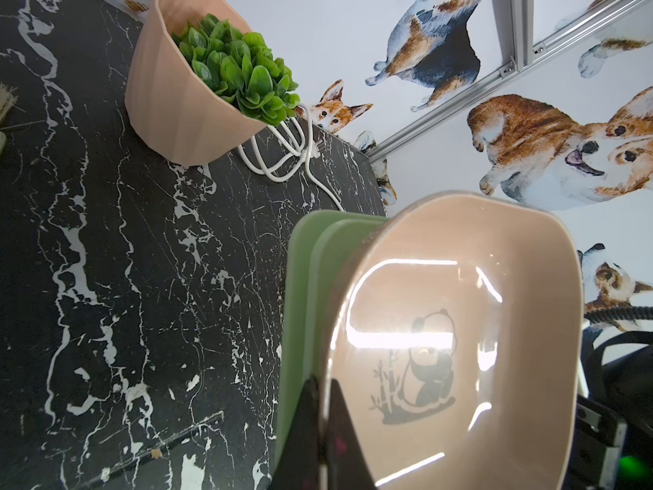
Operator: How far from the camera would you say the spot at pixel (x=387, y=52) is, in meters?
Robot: 0.538
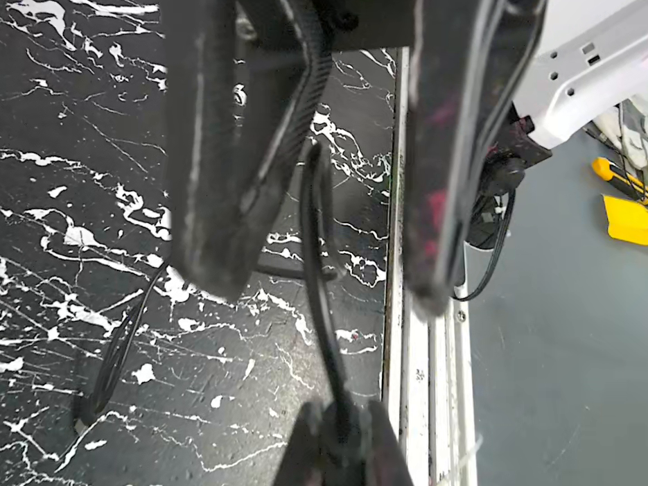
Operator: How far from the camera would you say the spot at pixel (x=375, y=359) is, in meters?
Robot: 0.410
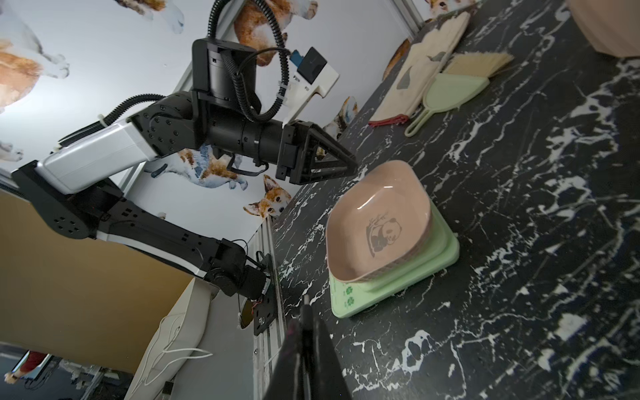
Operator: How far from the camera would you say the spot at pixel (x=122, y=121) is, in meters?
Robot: 0.268
